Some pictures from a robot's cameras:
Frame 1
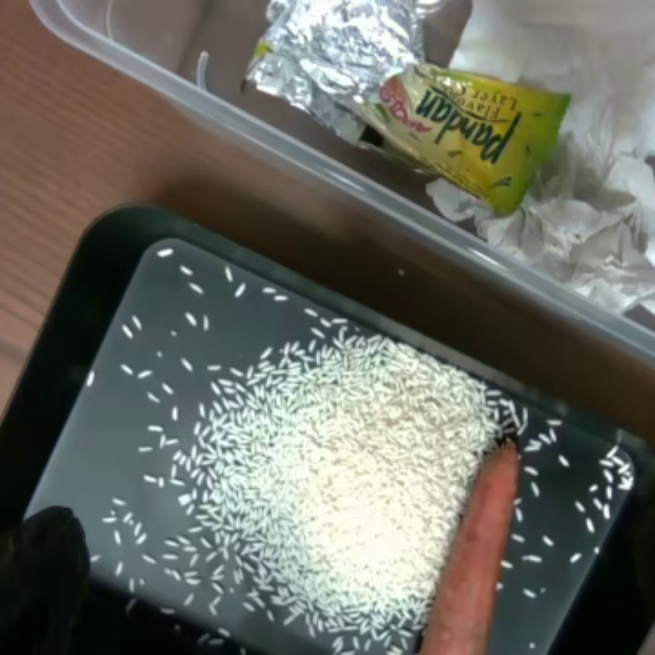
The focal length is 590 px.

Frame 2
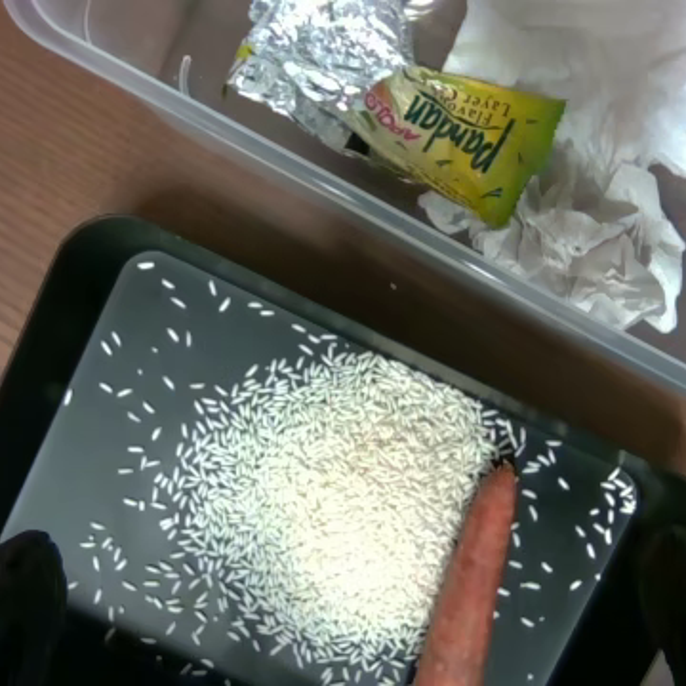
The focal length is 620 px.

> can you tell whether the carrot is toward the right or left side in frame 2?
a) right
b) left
a)
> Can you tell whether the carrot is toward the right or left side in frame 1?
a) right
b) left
a)
